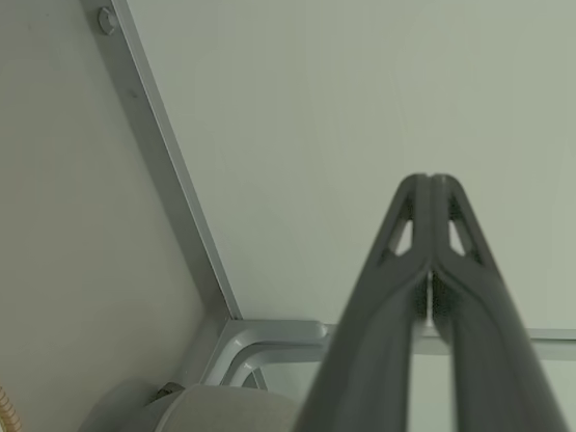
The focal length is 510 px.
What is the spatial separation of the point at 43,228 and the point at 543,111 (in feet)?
2.04

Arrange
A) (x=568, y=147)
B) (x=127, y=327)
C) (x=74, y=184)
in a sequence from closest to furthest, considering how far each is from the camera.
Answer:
(x=568, y=147)
(x=74, y=184)
(x=127, y=327)

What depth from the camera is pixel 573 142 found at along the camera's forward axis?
58.5 centimetres

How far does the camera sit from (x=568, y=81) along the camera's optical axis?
540 millimetres

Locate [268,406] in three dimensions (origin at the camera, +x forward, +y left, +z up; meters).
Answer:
(0.776, 0.023, -0.270)

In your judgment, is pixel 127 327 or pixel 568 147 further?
pixel 127 327

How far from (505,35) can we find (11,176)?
1.895ft

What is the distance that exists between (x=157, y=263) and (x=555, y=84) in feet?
2.17

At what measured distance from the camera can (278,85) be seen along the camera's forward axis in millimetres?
671

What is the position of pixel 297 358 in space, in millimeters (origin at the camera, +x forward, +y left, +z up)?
(969, -22, -257)

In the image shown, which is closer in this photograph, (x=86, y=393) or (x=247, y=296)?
(x=86, y=393)

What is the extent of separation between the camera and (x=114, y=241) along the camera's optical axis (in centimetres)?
79.1

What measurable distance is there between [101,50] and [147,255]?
31.2cm

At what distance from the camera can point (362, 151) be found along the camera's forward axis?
0.69 metres

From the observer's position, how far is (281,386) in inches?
40.63

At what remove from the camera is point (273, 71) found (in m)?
0.66

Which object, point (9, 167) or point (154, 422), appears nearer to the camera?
point (9, 167)

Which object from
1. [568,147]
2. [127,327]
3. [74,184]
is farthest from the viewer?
[127,327]

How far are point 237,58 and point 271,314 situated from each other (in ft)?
1.54

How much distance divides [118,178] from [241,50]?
270 mm

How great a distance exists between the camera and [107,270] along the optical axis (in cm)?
77.9

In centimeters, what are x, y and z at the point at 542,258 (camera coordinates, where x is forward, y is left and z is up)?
(71.2, -38.0, -6.8)

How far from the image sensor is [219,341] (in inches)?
40.79
